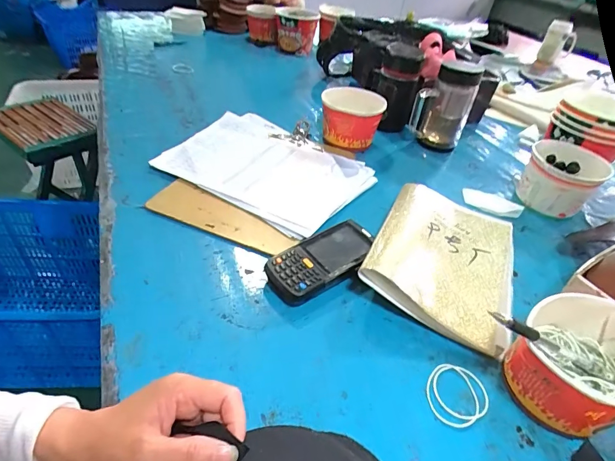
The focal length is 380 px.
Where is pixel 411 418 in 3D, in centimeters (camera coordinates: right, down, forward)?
(9.4, 17.2, 34.4)

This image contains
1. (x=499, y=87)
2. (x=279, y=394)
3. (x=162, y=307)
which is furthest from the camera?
(x=499, y=87)

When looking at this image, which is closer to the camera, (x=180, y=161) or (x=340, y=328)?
(x=340, y=328)

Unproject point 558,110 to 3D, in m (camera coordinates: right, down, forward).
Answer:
(0.419, -0.200, 0.633)

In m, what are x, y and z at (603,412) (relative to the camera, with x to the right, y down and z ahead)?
(0.235, 0.145, 0.302)

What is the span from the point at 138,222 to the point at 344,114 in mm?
374

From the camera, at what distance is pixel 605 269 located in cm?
44.6

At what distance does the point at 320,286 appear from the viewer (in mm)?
421

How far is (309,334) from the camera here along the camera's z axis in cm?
40.1

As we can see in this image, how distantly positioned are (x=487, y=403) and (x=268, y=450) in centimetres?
21.8

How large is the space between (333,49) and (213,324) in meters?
0.697

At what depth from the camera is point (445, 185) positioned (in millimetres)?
644

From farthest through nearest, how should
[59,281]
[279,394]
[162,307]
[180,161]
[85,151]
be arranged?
1. [59,281]
2. [85,151]
3. [180,161]
4. [162,307]
5. [279,394]

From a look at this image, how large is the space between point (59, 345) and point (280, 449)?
0.882m

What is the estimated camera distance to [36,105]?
120.9 centimetres

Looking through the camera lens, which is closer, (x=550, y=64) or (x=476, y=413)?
(x=476, y=413)

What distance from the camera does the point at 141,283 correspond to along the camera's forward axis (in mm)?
424

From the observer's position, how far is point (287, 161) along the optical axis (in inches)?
24.65

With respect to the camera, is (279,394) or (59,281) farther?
(59,281)

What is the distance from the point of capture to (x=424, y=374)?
14.83 inches

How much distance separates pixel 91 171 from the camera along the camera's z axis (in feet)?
3.815

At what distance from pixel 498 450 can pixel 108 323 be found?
15.23 inches

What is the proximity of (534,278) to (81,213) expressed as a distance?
1.197 meters
